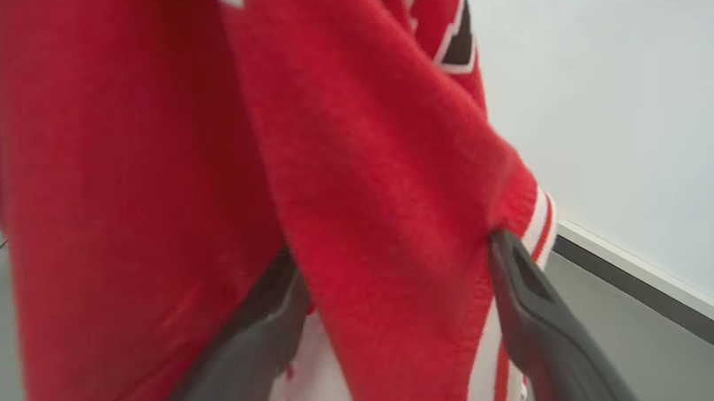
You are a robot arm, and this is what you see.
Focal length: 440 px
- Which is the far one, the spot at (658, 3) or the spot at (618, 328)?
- the spot at (618, 328)
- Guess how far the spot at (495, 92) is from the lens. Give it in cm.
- 66.9 cm
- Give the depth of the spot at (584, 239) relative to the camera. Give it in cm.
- 62.3 cm
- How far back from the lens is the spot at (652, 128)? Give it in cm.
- 48.9 cm
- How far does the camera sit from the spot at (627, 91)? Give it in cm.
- 49.8 cm
